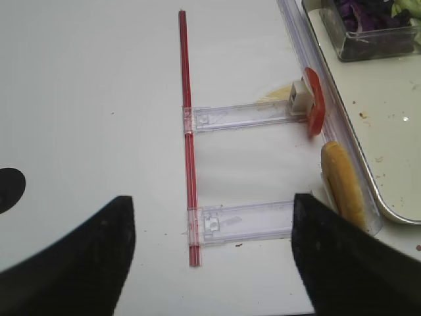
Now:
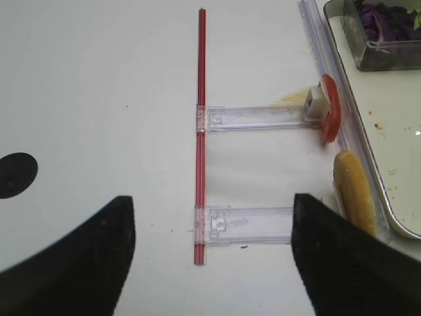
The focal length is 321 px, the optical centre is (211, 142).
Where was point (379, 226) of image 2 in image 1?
[369, 214]
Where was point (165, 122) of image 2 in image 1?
[152, 126]
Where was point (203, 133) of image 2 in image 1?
[191, 134]
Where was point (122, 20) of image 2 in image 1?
[102, 27]
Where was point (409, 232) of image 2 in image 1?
[399, 217]
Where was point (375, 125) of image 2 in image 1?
[360, 114]
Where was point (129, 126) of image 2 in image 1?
[116, 133]
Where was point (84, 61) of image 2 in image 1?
[66, 71]
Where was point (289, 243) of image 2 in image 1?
[282, 237]
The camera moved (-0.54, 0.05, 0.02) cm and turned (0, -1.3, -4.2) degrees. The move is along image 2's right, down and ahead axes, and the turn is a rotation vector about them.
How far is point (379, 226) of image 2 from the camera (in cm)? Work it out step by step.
Same point in image 1: (369, 214)
Lens distortion: small
Corrected for the turn = (369, 214) rotated by (0, 1.3, 4.2) degrees = (372, 227)
Shift in x = 372 - 379 = -7 px, too small to triangulate
Depth ≈ 32.0 cm
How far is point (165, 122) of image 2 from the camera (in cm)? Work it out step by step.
Same point in image 1: (152, 126)
Lens distortion: small
Corrected for the turn = (152, 126) rotated by (0, 1.3, 4.2) degrees = (161, 122)
Shift in x = 161 - 165 = -4 px, too small to triangulate
Depth ≈ 41.3 cm
